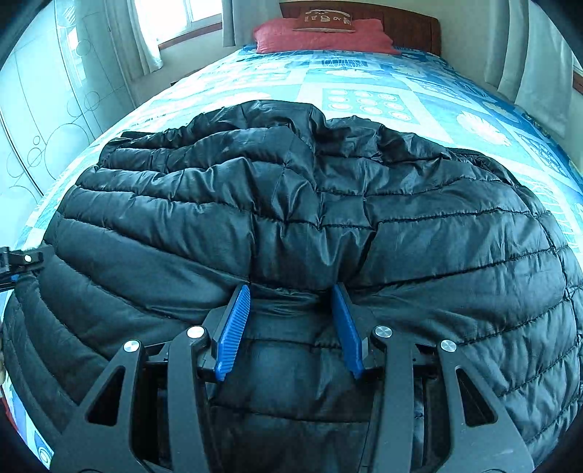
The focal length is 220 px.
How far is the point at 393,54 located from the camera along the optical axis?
811mm

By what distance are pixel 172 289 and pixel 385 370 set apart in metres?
0.114

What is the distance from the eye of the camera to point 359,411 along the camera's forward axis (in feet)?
0.253

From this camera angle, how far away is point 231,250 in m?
0.117

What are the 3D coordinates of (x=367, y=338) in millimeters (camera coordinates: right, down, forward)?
(28, 39, 73)

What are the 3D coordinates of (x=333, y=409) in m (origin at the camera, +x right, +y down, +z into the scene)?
(0.019, 0.083, 0.080)

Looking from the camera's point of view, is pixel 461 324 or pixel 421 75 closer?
pixel 461 324

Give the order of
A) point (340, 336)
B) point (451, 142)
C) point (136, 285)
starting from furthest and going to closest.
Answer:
point (451, 142) → point (136, 285) → point (340, 336)

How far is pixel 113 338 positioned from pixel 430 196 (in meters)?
0.231

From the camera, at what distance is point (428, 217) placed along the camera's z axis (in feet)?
0.405

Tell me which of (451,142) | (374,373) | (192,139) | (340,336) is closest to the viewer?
(374,373)

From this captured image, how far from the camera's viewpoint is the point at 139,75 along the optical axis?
1.345 metres

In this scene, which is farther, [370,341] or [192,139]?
[192,139]

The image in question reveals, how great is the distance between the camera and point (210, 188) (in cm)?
12.7

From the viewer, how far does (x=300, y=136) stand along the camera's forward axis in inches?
5.79

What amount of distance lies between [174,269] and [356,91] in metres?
0.432

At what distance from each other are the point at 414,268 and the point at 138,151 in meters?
0.242

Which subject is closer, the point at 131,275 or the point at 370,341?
the point at 370,341

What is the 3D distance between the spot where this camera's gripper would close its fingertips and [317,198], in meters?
0.060

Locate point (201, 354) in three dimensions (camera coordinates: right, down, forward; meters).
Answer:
(-0.032, 0.043, 0.066)

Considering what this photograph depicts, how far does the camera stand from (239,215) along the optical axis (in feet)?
0.401

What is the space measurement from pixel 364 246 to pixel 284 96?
1.153 feet

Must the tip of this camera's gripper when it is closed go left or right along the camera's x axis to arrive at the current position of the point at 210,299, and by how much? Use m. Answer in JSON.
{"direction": "left", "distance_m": 0.046}

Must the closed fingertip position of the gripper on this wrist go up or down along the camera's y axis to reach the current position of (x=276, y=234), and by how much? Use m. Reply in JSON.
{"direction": "up", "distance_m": 0.036}

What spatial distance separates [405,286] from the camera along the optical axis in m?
0.115

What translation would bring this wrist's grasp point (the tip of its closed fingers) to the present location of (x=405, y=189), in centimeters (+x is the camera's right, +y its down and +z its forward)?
(7.7, -6.8, 0.8)

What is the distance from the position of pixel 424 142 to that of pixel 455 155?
0.104ft
